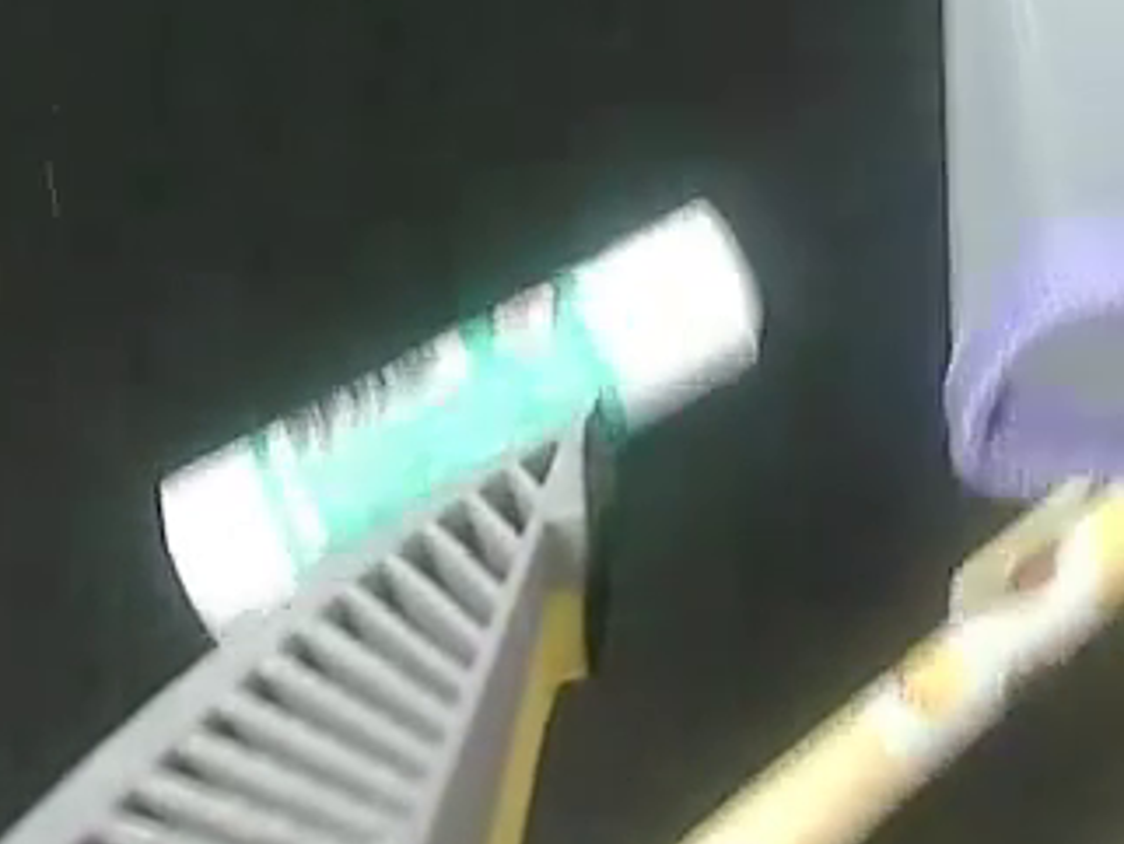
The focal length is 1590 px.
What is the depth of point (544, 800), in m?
0.210
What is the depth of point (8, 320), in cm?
26.2
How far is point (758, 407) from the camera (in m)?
0.240
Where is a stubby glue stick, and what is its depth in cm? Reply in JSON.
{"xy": [463, 407], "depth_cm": 23.4}
